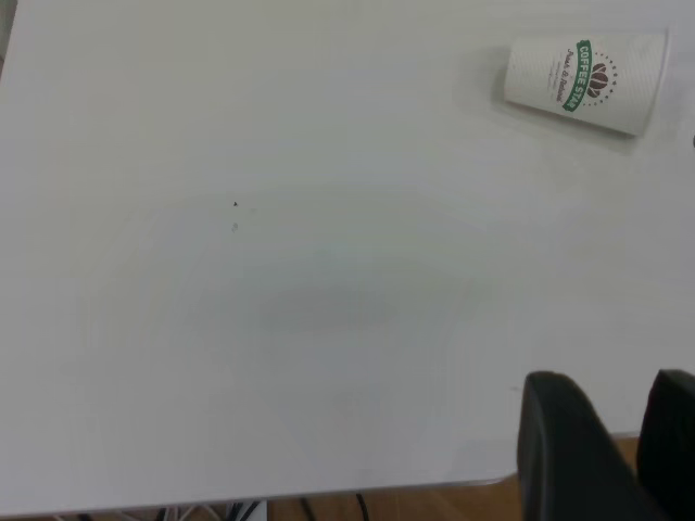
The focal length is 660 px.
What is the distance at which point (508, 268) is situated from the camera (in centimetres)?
52.7

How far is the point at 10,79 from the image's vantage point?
0.626 m

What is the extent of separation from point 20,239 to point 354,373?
0.980 ft

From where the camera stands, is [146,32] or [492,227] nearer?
[492,227]

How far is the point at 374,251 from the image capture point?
21.16 inches

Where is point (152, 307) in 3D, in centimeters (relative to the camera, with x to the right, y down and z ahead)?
(-15.8, 3.1, 52.1)

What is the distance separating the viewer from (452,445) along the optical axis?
0.468 metres

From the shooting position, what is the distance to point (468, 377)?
1.605 ft

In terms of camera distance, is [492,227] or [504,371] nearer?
[504,371]

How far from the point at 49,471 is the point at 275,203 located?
26.2 cm

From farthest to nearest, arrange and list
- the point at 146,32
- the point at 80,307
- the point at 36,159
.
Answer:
1. the point at 146,32
2. the point at 36,159
3. the point at 80,307

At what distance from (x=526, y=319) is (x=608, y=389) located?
2.96 inches

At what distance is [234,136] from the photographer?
59.1cm

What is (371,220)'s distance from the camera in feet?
1.805

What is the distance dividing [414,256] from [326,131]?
0.146m

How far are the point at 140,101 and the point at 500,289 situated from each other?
1.192 feet

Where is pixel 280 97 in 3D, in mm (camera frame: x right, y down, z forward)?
(-68, -157, 609)

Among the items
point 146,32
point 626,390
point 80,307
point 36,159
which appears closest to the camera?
point 626,390

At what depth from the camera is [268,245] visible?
543 mm

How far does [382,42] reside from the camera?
2.082ft

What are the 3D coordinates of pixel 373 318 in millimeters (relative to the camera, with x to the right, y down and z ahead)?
(14, 39, 512)

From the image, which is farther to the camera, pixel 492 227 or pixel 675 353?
pixel 492 227

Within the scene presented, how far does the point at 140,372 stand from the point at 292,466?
0.442ft
